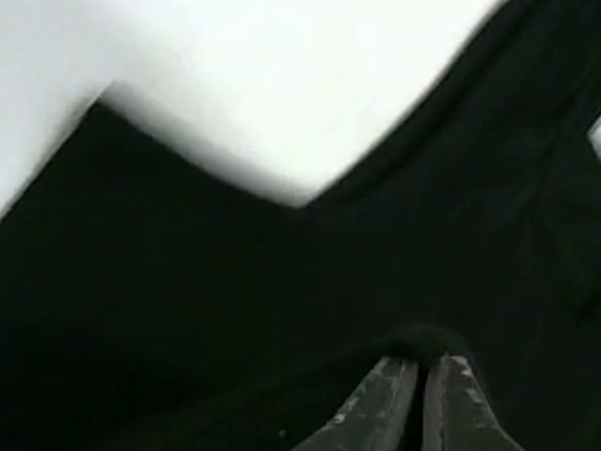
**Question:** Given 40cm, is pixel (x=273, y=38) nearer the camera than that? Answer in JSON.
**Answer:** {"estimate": true}

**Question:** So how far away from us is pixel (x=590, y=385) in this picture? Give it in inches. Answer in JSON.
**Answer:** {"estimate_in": 16}

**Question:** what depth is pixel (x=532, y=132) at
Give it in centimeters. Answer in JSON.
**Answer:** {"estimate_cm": 40}

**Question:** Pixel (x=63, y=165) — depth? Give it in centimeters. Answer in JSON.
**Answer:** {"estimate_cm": 29}

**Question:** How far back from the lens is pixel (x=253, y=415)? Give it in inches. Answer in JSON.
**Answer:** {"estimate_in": 12}

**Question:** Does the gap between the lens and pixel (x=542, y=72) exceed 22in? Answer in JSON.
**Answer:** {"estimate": false}

